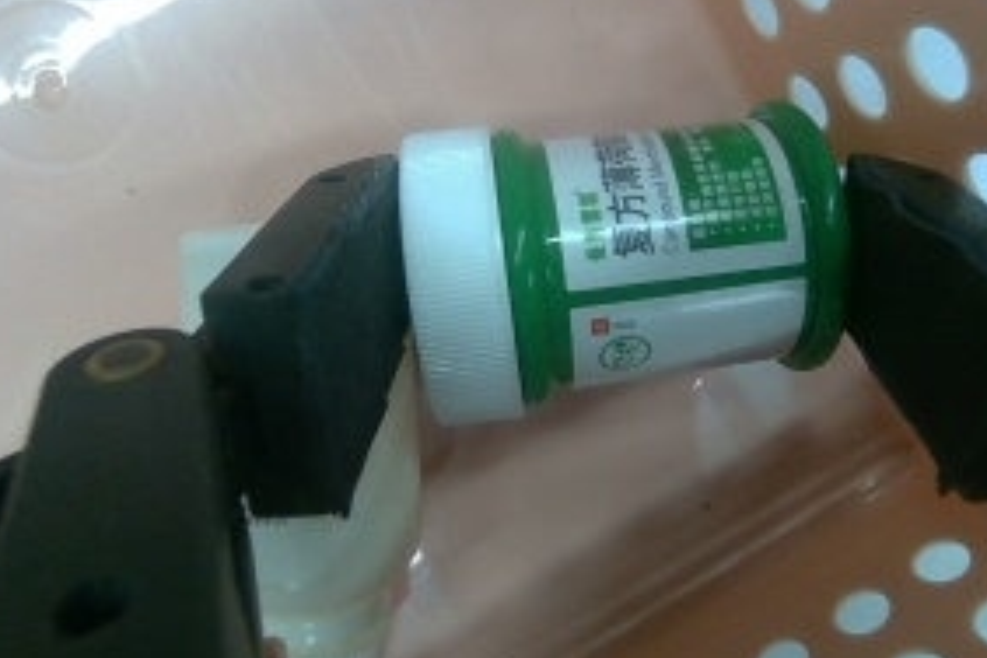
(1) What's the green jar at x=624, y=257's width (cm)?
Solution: 3.0 cm
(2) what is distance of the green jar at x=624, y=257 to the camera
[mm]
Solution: 85 mm
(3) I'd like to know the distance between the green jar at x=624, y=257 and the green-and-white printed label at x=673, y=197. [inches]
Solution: 0.4 in
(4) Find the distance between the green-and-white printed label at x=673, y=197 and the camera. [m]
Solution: 0.087 m
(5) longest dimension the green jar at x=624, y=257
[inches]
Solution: 1.9 in
